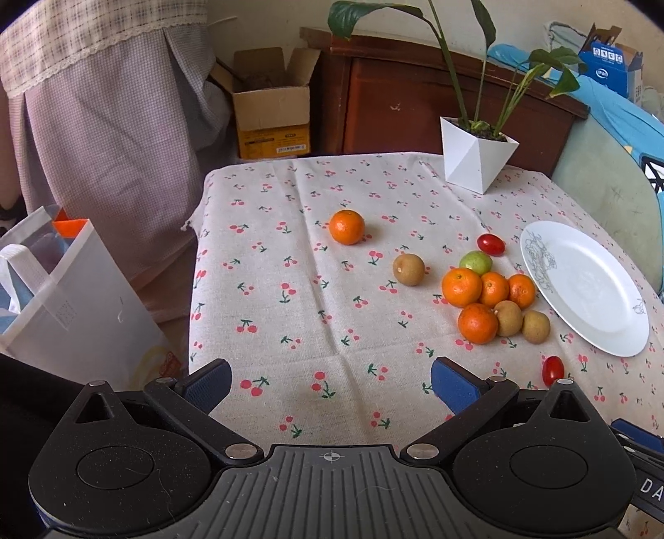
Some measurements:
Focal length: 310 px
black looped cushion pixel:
No black looped cushion in this image
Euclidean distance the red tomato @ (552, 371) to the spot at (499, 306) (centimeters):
6.9
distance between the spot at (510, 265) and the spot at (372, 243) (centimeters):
14.6
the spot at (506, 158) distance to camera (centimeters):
34.5
